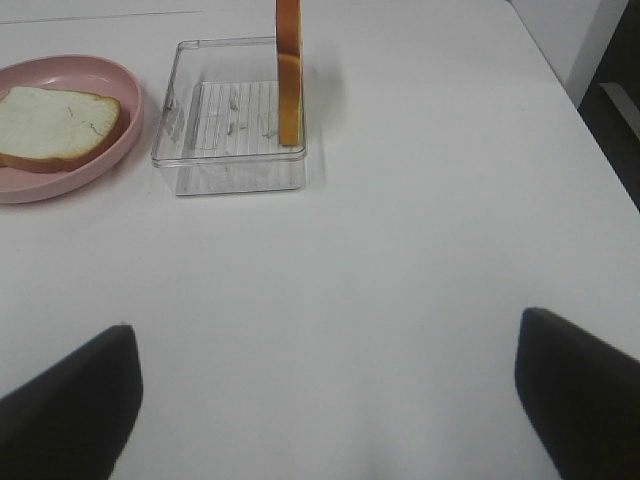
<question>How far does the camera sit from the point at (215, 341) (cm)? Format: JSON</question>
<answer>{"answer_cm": 36.1}</answer>
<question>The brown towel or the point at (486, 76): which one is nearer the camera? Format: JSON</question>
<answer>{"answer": null}</answer>
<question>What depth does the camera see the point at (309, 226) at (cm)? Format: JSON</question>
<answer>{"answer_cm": 42.9}</answer>
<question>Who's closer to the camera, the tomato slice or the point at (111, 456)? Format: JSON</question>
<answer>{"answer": null}</answer>
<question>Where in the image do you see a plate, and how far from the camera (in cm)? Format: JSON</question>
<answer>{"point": [101, 165], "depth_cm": 45.5}</answer>
